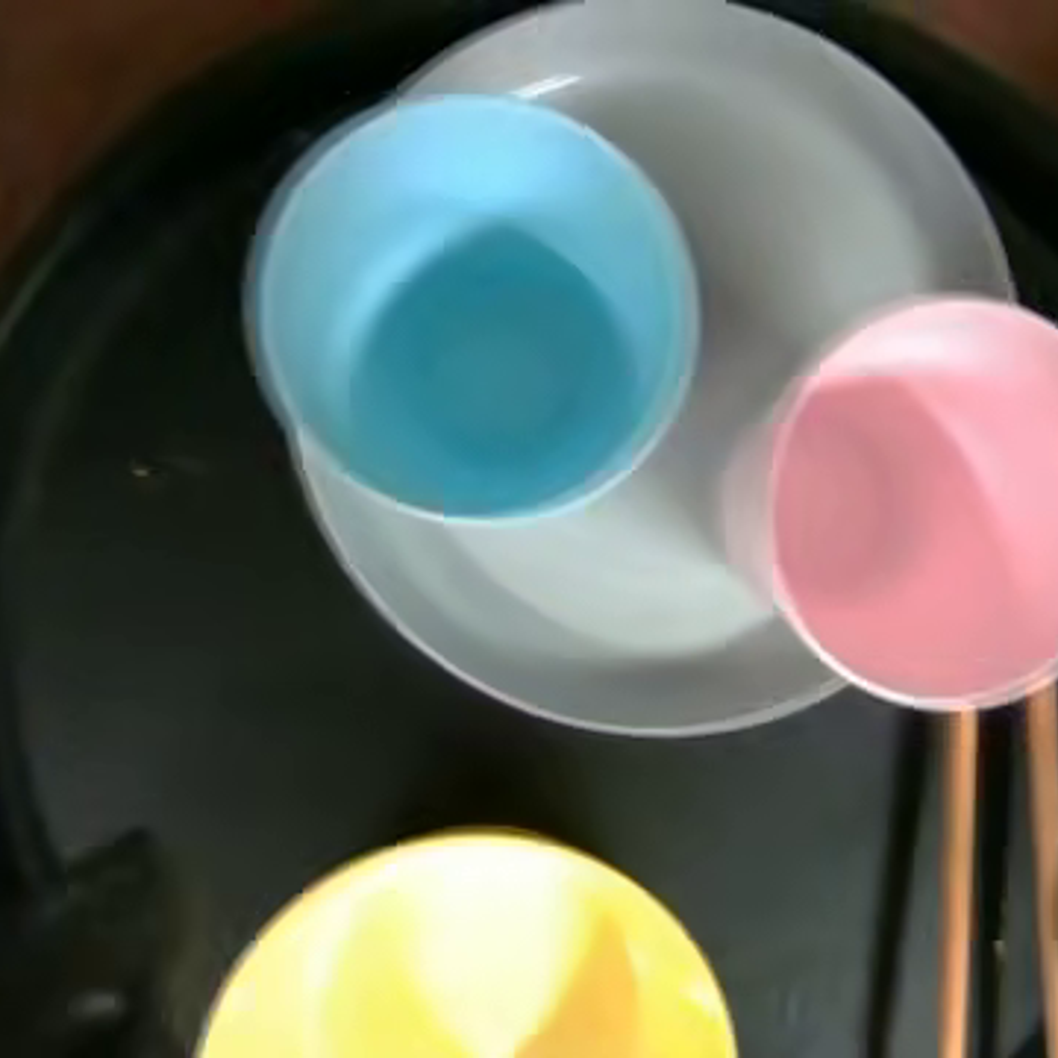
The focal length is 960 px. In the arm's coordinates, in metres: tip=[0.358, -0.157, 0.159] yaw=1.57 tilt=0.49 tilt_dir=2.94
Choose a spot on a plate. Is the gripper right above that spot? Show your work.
Plate: pixel (571, 636)
Spot straight below the gripper: (567, 675)
Gap right in the picture ~ 0.001 m
Gap up in the picture ~ 0.010 m
Picture right, in the arm's axes = (cos(yaw), sin(yaw)) = (cos(1.57), sin(1.57)) = (0.001, 1.000)
Picture up, in the arm's axes = (-sin(yaw), cos(yaw)) = (-1.000, 0.001)
Move = gap right * picture right + gap up * picture up = 0.001 * (0.001, 1.000) + 0.010 * (-1.000, 0.001) = (-0.010, 0.001) m
New position = tip + move = (0.358, -0.157) + (-0.010, 0.001) = (0.348, -0.156) m
Length of the move = sqrt((-0.010)**2 + 0.001**2) = 0.010 m
Lined up (within 0.02 m)? 0.010 < 0.02, so yes
